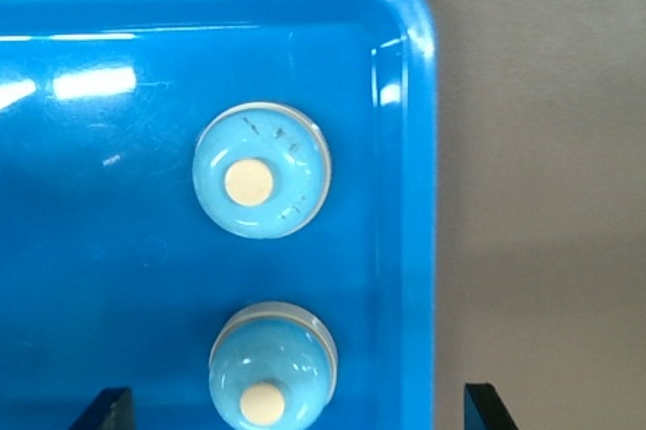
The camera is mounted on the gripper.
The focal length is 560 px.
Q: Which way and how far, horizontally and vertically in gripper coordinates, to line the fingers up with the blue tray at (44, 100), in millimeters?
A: Left by 129 millimeters, up by 90 millimeters.
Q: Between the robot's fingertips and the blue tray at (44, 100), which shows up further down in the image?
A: The robot's fingertips.
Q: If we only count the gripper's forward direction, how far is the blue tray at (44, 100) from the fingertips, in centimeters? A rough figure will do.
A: 12 centimeters.
